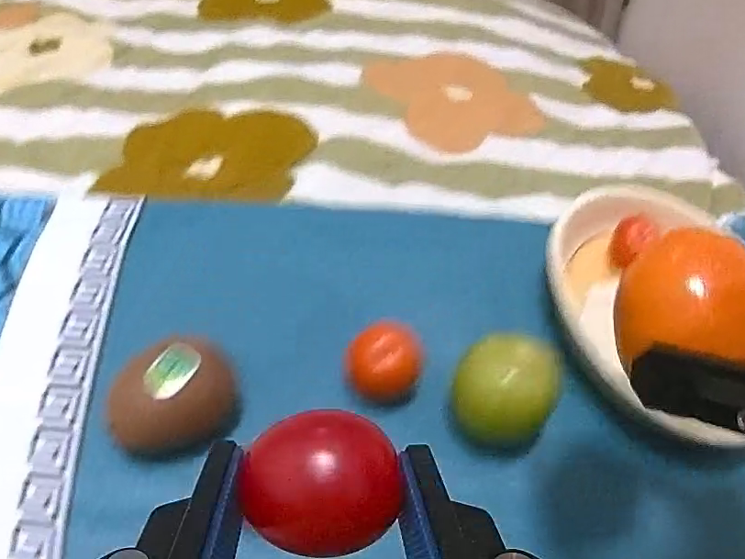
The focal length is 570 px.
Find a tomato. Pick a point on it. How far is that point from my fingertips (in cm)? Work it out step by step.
Where the fingertips would meet: at (321, 462), depth ≈ 13.1 cm
Tomato: at (322, 483), depth ≈ 10.3 cm
Ahead = object depth − fingertip depth = 10.3 − 13.1 = -2.8 cm
Right of the fingertips ≈ 0.0 cm
Down from the fingertips ≈ -0.3 cm
Total distance = √(ahead² + right² + down²) = √((-2.8)² + 0.0² + (-0.3)²) = 2.8 cm
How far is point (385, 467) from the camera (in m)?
0.109
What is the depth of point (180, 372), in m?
0.240
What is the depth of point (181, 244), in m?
0.340
